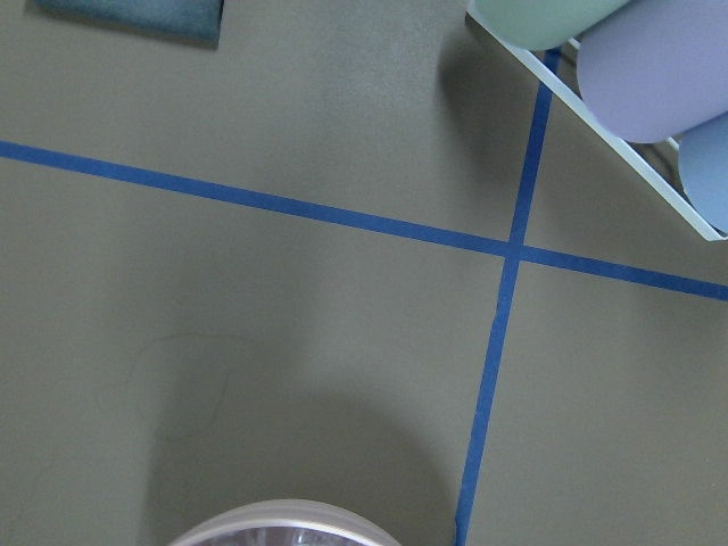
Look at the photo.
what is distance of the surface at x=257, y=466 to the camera 0.342 m.
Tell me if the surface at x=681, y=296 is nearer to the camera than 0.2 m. No.
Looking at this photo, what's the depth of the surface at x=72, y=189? 0.337 m.
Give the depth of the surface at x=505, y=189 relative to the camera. 0.348 m.
